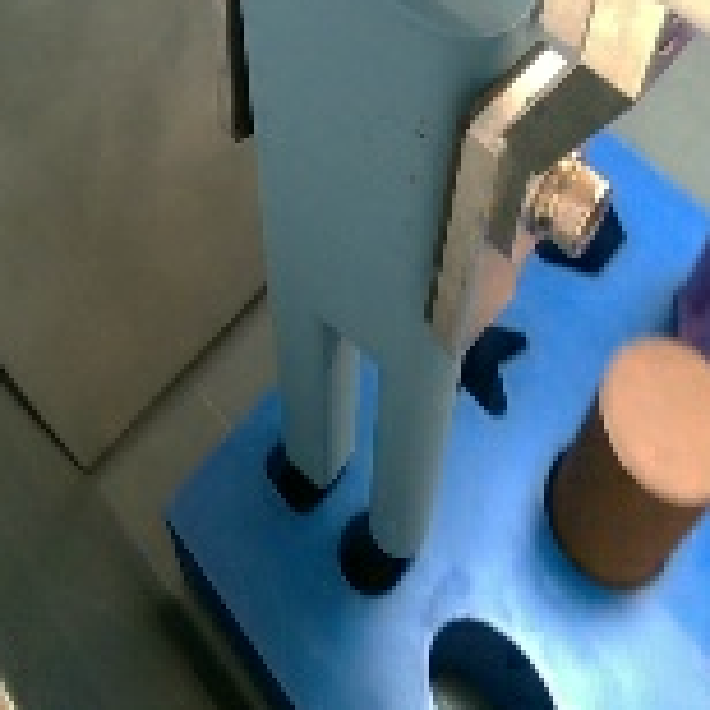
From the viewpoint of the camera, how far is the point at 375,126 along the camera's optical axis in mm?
134

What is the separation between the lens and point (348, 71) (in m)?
0.13

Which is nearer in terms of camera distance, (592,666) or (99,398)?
(592,666)

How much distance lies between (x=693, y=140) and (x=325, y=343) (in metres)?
0.29

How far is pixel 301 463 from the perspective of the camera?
243 millimetres

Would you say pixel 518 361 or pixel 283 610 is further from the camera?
pixel 518 361

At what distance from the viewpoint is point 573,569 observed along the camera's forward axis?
24.4 centimetres

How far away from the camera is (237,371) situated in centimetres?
32.9

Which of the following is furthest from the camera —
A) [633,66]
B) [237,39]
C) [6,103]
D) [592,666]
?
[6,103]

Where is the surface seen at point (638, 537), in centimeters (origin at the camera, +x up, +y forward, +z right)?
(-4.0, 21.8, 8.3)

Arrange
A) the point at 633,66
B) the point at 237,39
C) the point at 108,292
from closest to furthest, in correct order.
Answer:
the point at 633,66, the point at 237,39, the point at 108,292

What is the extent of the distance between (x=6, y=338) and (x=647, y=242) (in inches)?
10.28

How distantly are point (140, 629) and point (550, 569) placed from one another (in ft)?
0.44

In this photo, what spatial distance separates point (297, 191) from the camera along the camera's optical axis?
0.16m

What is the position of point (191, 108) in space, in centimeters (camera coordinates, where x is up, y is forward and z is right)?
(8.2, 31.3, -7.2)

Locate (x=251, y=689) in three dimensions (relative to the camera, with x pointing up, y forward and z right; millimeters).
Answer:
(-94, 269, -39)

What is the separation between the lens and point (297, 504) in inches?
11.04

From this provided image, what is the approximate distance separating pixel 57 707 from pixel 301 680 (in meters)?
0.10

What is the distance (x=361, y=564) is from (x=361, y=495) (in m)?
0.03

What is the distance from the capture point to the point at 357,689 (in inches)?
8.86

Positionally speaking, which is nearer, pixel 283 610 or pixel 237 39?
pixel 237 39

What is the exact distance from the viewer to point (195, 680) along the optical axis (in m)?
0.25

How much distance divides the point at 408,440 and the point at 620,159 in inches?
7.33
